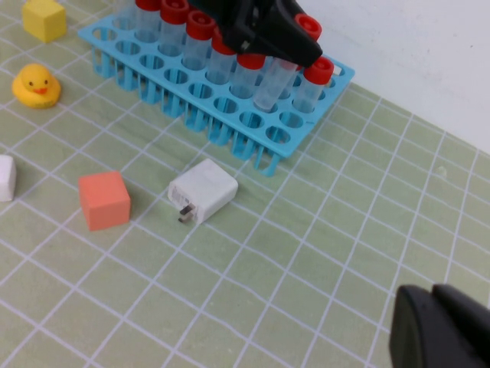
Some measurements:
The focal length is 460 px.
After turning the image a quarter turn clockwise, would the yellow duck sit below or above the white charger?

Above.

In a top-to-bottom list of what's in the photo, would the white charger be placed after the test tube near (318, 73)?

Yes.

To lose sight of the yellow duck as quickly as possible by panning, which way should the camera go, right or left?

Right.

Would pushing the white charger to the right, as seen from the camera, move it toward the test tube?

Yes.

